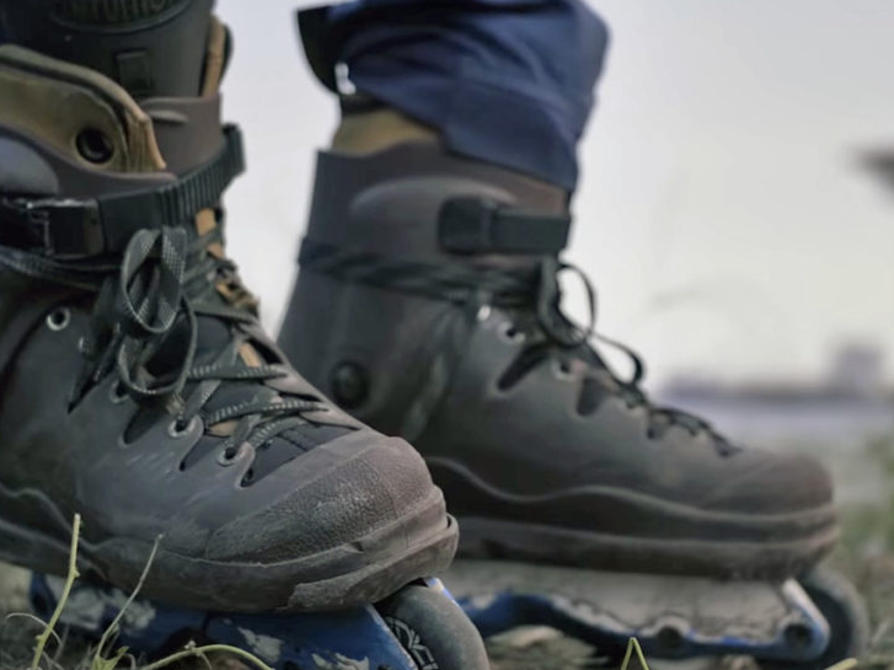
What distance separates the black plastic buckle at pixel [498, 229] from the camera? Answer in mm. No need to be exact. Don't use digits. one thousand two hundred eighteen millimetres
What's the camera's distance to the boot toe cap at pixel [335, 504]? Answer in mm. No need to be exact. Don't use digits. nine hundred ninety-eight millimetres
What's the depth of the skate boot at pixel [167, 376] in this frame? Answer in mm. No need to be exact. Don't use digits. one thousand eighty millimetres
